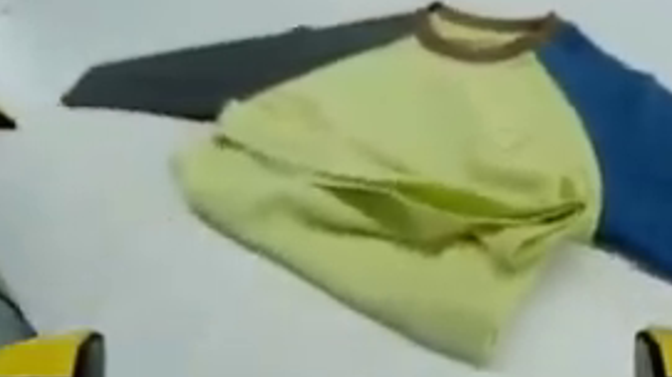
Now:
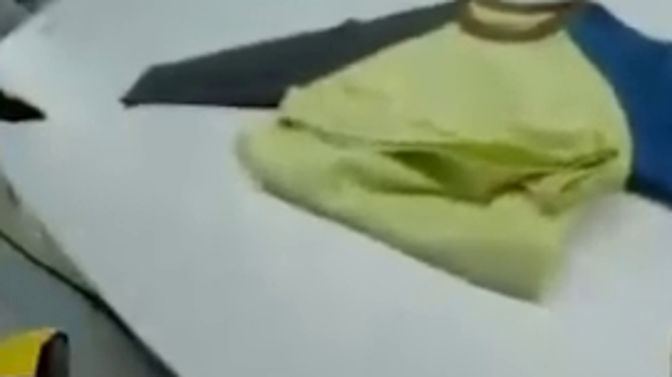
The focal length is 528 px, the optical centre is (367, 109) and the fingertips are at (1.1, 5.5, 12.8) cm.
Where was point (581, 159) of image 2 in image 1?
[544, 212]
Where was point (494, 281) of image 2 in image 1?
[441, 342]
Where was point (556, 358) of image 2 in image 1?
out of view
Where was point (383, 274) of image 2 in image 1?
[318, 324]
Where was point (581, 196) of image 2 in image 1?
[542, 252]
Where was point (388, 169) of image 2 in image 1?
[329, 207]
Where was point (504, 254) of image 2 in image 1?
[454, 313]
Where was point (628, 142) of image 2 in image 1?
[597, 188]
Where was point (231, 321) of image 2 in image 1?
[155, 363]
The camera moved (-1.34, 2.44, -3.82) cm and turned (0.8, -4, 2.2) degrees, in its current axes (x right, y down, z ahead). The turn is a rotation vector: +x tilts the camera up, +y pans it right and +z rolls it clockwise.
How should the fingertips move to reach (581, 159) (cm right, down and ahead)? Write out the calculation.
Match in image 1: (544, 212)
Lens distortion: noticeable, but triangulation still works here
With the camera's turn undone = (544, 212) rotated by (-0.8, 4, -2.2) degrees = (591, 215)
Shift in y = 215 - 159 = 56 px
Pixels from centre = 215 - 109 = 106 px
Depth = (focal length * move down - pixels from centre * move ahead) / shift = (528 * 2.44 - 106 * (-3.82)) / 56 = (1288.32 - (-404.92)) / 56 = 1693.24 / 56 = 30.2 cm
Right of the camera ≈ 13.0 cm
Down from the camera ≈ 3.1 cm
Offset = (right, down, depth) - fingertips = (13.0, 3.1, 30.2) - (1.1, 5.5, 12.8) = (11.9, -2.4, 17.4) cm
Between the fingers? no
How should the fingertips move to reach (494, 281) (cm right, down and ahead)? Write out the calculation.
Match in image 1: (441, 342)
Lens distortion: too large to triangulate
Depth ≈ 29.2 cm
Right of the camera ≈ 7.4 cm
Down from the camera ≈ 10.1 cm
Offset = (right, down, depth) - fingertips = (7.4, 10.1, 29.2) - (1.1, 5.5, 12.8) = (6.3, 4.6, 16.4) cm
Between the fingers? no
